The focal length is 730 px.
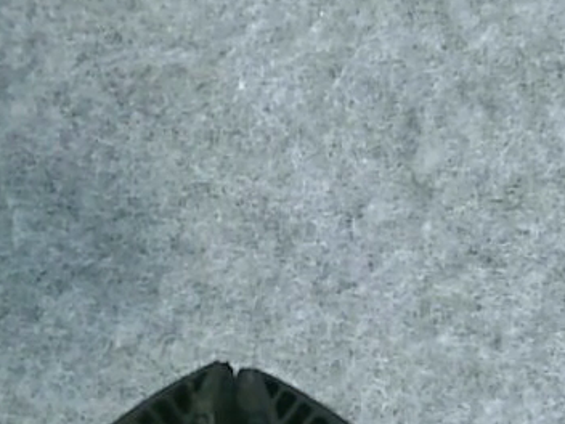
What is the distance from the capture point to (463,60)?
0.175m

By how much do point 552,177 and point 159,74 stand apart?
0.317 ft

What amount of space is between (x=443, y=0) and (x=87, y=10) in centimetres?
8.4

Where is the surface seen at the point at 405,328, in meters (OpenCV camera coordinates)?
(0.029, 0.028, 0.172)

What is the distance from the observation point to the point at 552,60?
0.176 m

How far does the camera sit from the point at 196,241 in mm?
171

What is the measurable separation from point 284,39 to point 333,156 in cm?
3.0

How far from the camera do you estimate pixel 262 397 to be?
117 mm

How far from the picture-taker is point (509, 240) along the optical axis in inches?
6.83

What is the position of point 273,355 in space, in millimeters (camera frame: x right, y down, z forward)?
(-2, 34, 171)

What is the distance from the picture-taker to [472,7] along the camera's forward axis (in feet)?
0.578

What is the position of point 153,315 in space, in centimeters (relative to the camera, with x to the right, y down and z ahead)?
(-3.0, 2.4, 17.0)

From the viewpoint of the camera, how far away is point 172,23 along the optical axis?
17.3 cm

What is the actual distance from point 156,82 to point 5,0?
3.9 centimetres

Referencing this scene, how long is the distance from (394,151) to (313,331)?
4.7 centimetres

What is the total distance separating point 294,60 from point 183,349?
0.073 m

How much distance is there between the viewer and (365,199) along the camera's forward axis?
173 mm

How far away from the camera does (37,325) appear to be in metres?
0.169
